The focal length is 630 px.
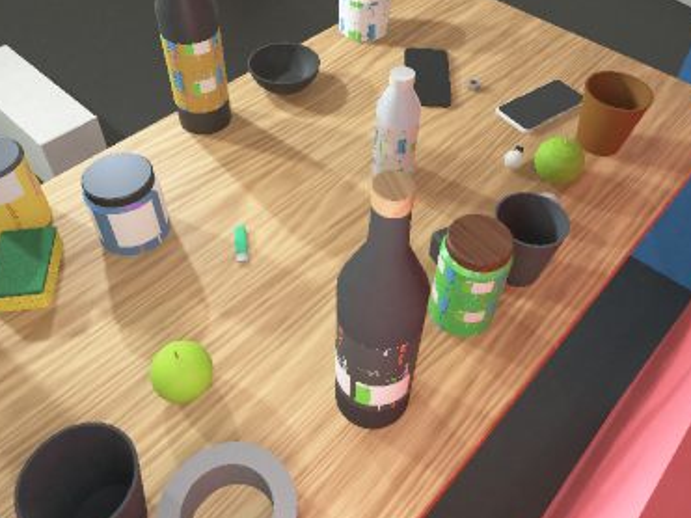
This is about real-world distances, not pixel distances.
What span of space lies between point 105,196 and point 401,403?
38.3 cm

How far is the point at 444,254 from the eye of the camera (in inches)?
24.90

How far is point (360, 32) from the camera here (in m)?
1.04

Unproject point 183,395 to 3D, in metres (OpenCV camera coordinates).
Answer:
(-0.153, 0.128, 0.621)

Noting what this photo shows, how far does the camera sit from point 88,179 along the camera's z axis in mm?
707

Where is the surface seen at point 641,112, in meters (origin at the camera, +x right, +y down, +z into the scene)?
(0.397, -0.196, 0.822)

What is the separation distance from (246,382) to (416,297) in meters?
0.25

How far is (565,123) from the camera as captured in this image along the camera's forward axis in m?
0.94

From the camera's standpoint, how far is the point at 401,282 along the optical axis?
47.7cm

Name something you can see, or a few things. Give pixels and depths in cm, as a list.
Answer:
- can (2, 185): 70.5 cm
- cup (606, 122): 83.8 cm

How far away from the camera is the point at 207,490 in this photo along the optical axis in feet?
1.94

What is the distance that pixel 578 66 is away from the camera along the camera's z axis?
103.4cm

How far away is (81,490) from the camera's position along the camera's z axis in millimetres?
581
